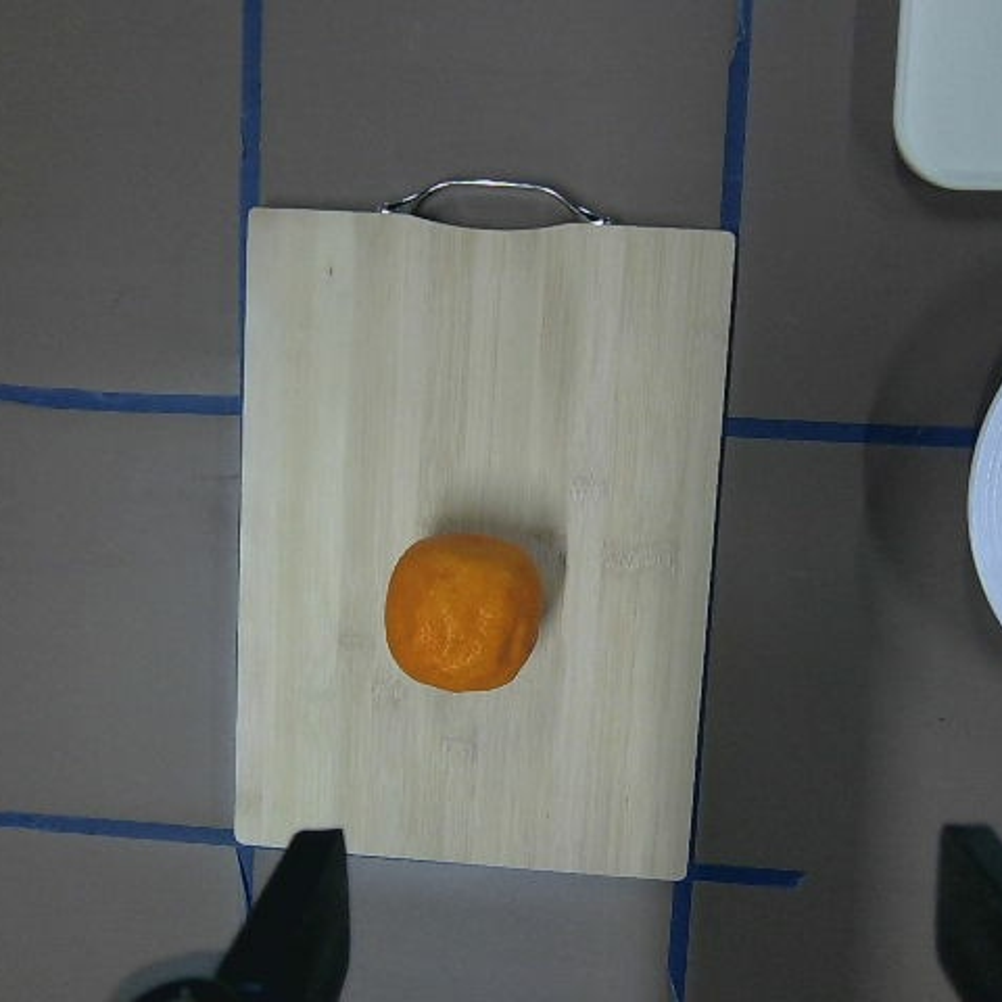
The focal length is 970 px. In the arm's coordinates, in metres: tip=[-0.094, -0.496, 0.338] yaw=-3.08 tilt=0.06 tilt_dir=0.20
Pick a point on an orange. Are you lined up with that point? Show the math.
Orange: pixel (464, 610)
Going straight down, the gripper lands at: (624, 542)
Error right in the picture ≈ -0.072 m
Error up in the picture ≈ -0.022 m
Picture right, in the arm's axes = (cos(yaw), sin(yaw)) = (cos(-3.08), sin(-3.08)) = (-0.998, -0.062)
Picture up, in the arm's axes = (-sin(yaw), cos(yaw)) = (0.062, -0.998)
Move = error right × picture right + error up × picture up = -0.072 × (-0.998, -0.062) + (-0.022) × (0.062, -0.998) = (0.070, 0.026) m
Goal = tip + move = (-0.094, -0.496) + (0.070, 0.026) = (-0.024, -0.470) m
Distance to move = √(0.070² + 0.026²) = 0.075 m
Lined up (within 0.02 m)? 0.075 ≥ 0.02, so no
